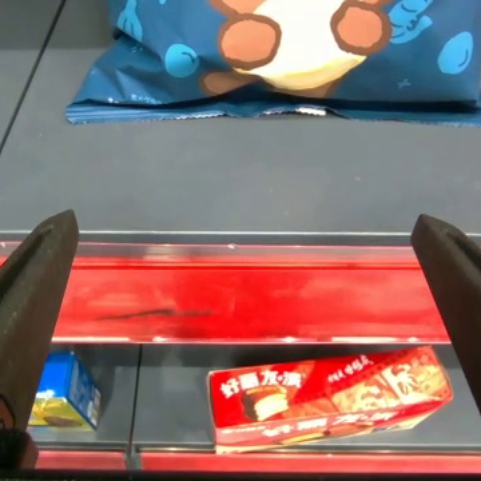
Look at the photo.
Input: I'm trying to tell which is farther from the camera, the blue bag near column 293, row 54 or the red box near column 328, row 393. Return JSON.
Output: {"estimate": "red box"}
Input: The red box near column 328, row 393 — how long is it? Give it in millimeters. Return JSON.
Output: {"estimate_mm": 241}
